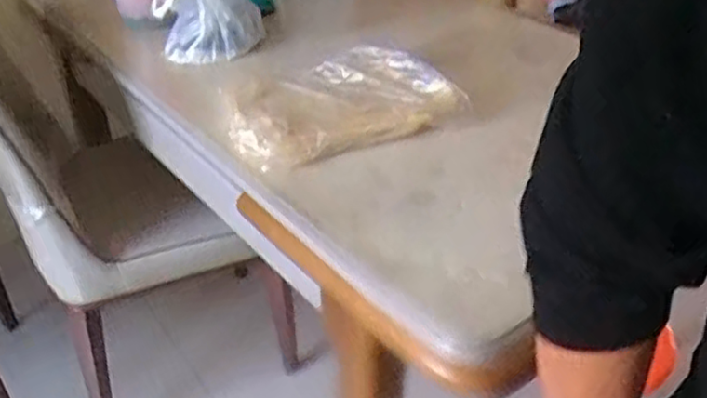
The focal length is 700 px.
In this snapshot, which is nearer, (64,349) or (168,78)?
(168,78)

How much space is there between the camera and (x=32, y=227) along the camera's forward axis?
113.4cm

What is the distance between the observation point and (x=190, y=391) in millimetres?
1734

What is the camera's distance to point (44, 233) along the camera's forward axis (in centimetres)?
113.0

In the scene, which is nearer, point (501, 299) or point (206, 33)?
point (501, 299)

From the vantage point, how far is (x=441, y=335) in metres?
0.630

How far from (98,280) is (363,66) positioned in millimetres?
582

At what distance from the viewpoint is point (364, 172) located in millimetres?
859

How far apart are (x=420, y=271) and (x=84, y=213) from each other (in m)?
1.014

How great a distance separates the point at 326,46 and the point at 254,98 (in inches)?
15.85

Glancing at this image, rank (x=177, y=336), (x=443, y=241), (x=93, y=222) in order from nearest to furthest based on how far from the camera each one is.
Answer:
(x=443, y=241) < (x=93, y=222) < (x=177, y=336)

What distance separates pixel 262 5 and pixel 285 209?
574mm

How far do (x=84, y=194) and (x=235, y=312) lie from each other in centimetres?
52.3

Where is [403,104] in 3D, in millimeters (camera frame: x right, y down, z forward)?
(67, -128, 948)

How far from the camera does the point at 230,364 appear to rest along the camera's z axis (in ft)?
5.879

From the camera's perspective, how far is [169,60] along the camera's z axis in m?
1.137

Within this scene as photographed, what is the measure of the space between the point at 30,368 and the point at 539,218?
167.6cm

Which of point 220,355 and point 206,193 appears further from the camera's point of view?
point 220,355

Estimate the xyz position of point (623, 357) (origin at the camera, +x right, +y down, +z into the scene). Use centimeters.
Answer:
(17.0, 9.9, 43.9)

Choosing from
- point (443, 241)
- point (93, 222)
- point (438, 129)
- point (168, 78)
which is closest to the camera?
point (443, 241)

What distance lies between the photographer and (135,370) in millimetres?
1599

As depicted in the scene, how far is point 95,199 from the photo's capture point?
149.3cm

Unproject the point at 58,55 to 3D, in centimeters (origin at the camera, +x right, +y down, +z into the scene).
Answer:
(-55.9, -27.2, 132.3)
